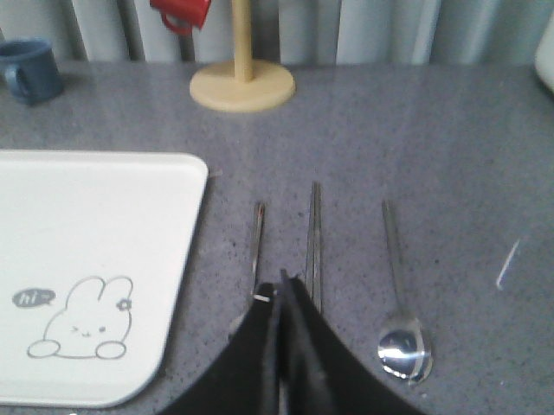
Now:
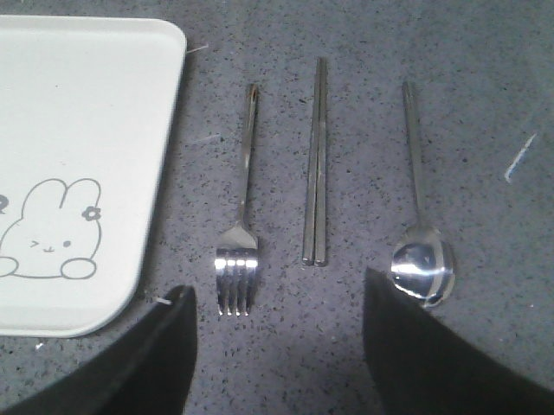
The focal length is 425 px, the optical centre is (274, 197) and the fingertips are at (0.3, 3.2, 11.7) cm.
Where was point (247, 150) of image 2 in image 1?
[254, 253]
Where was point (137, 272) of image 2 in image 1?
[160, 353]
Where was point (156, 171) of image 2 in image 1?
[179, 270]
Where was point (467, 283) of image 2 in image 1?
[444, 363]
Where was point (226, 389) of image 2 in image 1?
out of view
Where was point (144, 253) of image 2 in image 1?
[167, 337]
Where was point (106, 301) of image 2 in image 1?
[133, 377]
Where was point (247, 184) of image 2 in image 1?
[255, 280]
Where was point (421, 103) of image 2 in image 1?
[397, 216]
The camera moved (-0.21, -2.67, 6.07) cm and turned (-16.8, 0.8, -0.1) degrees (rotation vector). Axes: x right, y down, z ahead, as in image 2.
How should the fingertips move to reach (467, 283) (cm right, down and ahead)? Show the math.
Match in image 1: (444, 363)
Lens distortion: small
With the camera's turn undone = (444, 363) rotated by (16.8, -0.8, 0.1) degrees = (426, 230)
Parallax in y = 230 - 283 = -53 px
Pixels from centre = 230 - 197 = 33 px
Depth = (focal length * move down - pixels from centre * move ahead) / parallax = (425 * (-2.67) - 33 * 6.07) / (-53) = (-1134.75 - 200.31) / (-53) = -1335.06 / (-53) = 25.2 cm
Right of the camera = (x - centre x) * depth / focal length = (467 - 274) * 25.2 / 425 = 11.4 cm
Down from the camera = (y - centre y) * depth / focal length = (283 - 197) * 25.2 / 425 = 5.1 cm
Offset = (right, down, depth) - fingertips = (11.4, 5.1, 25.2) - (0.3, 3.2, 11.7) = (11.1, 1.9, 13.5) cm
Would the fingertips close on that exact spot? no
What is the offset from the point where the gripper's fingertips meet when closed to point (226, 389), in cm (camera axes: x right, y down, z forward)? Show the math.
Match in image 1: out of view, so can't triangulate
Depth: about 21.9 cm
Right of the camera = (x - centre x) * depth / focal length = (226 - 274) * 21.9 / 425 = -2.5 cm
Down from the camera = (y - centre y) * depth / focal length = (389 - 197) * 21.9 / 425 = 9.9 cm
Offset = (right, down, depth) - fingertips = (-2.5, 9.9, 21.9) - (0.3, 3.2, 11.7) = (-2.8, 6.7, 10.2) cm
Would the fingertips close on that exact spot? no
